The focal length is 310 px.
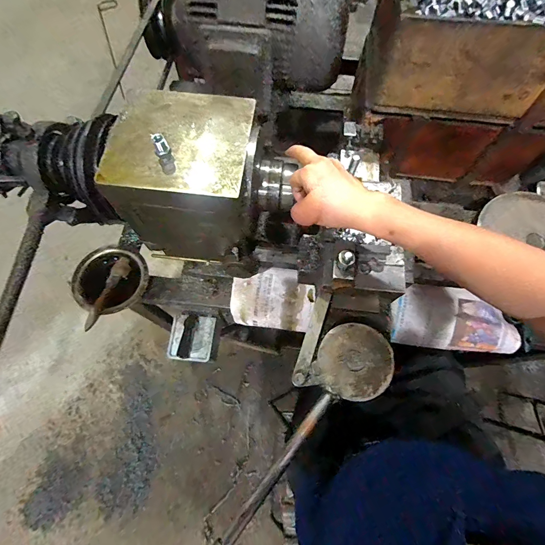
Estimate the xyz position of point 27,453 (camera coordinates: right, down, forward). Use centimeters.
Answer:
(-94.1, 69.5, 119.8)

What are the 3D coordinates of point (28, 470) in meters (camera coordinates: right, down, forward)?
(-0.888, 0.720, 1.135)

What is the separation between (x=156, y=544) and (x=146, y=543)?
0.038 metres

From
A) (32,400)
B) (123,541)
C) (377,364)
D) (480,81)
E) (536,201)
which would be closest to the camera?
(377,364)

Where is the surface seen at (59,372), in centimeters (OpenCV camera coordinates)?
(-85.0, 40.0, 124.5)

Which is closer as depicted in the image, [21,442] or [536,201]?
[536,201]

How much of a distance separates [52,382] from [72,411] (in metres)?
0.136

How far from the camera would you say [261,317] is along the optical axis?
631 millimetres

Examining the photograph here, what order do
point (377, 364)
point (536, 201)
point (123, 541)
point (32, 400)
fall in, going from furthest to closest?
point (32, 400), point (123, 541), point (536, 201), point (377, 364)

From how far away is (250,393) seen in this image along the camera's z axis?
1.221 metres

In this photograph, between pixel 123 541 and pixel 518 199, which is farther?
pixel 123 541

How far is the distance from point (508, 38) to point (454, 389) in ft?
1.776

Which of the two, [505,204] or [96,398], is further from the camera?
[96,398]

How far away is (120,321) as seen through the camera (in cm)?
133.3

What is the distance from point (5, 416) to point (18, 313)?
382mm

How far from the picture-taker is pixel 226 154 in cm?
38.2

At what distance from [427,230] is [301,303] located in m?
0.320

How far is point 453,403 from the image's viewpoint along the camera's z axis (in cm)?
54.1

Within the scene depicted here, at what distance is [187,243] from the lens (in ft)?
2.036

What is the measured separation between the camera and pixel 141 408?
1195 millimetres

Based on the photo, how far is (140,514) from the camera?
1.117 m

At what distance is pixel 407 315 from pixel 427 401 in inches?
5.99

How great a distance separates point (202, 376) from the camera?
1.245 metres
